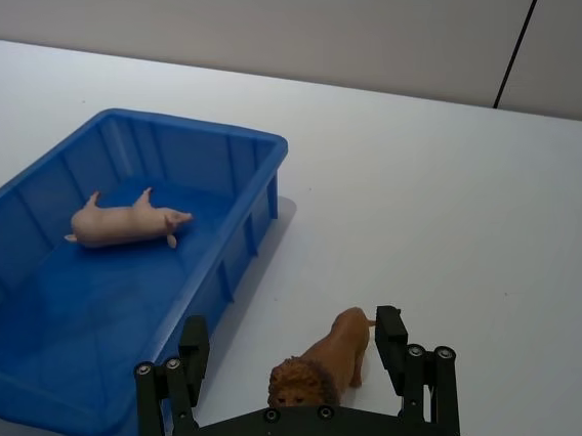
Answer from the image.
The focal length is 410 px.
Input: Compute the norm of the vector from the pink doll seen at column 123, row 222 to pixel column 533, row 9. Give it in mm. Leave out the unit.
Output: 458
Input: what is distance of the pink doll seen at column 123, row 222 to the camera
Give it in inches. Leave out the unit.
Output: 12.4
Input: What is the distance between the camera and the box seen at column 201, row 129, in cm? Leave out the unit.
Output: 33.7
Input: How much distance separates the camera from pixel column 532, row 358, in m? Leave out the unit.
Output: 0.266
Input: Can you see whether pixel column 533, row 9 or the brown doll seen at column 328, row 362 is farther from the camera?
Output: pixel column 533, row 9
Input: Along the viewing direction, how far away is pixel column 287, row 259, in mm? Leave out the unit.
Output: 326
